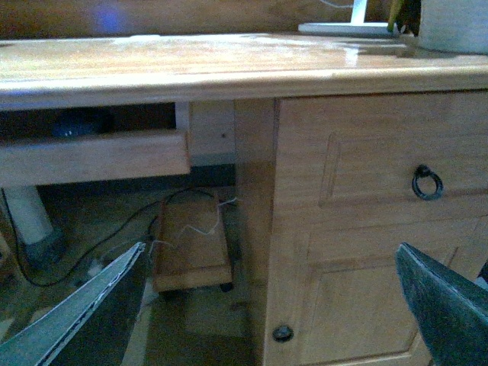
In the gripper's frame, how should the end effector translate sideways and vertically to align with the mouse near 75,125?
0.185m left / 0.033m down
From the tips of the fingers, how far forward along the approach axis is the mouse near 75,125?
0.229m
